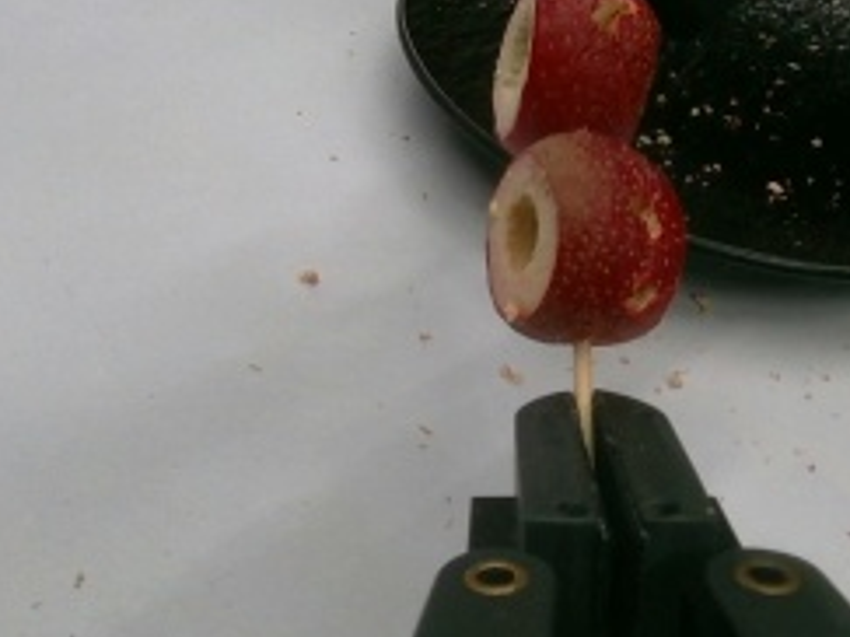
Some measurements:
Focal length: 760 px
Query: Does the cored red fruit near (589, 246) have a width larger than 6.2 centimetres?
Result: No.
